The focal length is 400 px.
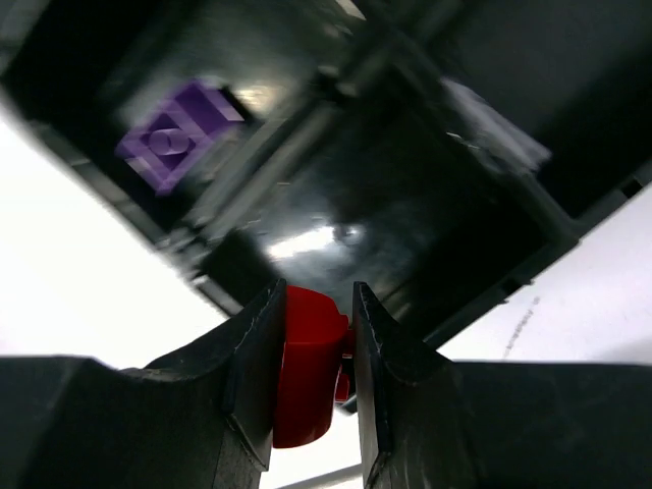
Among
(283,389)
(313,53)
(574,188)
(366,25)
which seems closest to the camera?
(283,389)

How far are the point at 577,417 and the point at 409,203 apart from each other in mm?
226

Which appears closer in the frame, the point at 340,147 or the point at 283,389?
the point at 283,389

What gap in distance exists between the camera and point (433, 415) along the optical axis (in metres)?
0.04

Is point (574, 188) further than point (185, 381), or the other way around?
point (574, 188)

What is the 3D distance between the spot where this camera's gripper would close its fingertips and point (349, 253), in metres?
0.12

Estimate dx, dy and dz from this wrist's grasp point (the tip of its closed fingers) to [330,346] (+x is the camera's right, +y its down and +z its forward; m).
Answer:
(0.004, 0.016, -0.018)

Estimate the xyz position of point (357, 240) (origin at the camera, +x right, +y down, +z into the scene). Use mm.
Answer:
(15, -1, 261)

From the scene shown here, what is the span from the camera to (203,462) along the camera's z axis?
0.203 feet

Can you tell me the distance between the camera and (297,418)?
0.421ft

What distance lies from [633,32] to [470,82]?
0.09 metres

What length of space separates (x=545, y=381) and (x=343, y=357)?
0.370 ft

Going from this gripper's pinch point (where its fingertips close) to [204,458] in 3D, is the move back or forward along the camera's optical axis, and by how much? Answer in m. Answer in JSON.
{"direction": "back", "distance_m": 0.087}

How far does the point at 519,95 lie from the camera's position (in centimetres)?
23.5

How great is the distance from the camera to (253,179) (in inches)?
6.94

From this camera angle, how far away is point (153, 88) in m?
0.24

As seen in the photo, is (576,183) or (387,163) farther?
(387,163)

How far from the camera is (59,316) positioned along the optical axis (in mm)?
293

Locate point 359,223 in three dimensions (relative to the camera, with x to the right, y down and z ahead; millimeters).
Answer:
(16, -12, 258)

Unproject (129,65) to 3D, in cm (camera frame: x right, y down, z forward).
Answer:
(-12.5, -10.8, 24.1)

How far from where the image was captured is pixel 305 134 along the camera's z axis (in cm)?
16.8

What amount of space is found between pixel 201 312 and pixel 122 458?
257 millimetres

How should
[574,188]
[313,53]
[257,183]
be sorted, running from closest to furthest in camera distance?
1. [257,183]
2. [574,188]
3. [313,53]

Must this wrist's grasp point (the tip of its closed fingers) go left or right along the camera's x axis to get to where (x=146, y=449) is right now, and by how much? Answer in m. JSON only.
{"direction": "left", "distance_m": 0.016}

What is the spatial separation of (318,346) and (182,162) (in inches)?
5.30

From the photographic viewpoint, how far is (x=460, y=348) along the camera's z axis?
27.9cm

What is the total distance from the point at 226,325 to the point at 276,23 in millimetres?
197
